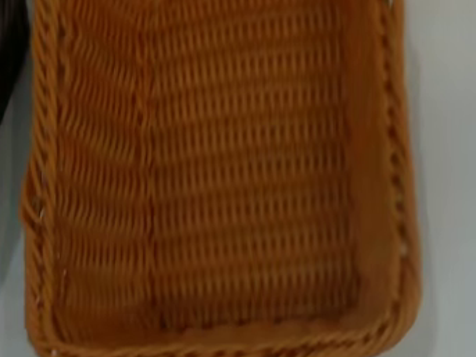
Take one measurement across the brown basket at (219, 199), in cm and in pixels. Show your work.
Actual span ~ 20.1 cm
Opposite edges: (29, 166), (411, 166)
Span in pixels = 411 - 29 = 382 px
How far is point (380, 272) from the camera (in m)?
0.41
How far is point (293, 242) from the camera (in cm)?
49.0
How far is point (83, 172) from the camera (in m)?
0.48
